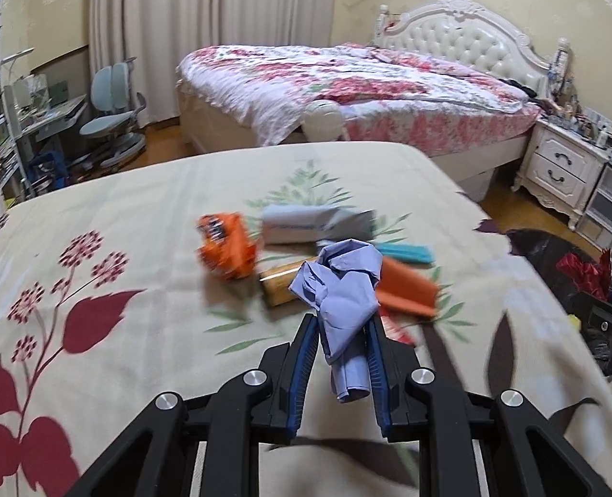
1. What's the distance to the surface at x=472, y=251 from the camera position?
24.3 cm
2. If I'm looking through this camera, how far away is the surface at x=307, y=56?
130.0 cm
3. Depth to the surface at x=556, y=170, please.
126.9 cm
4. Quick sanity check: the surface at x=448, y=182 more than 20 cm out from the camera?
Yes
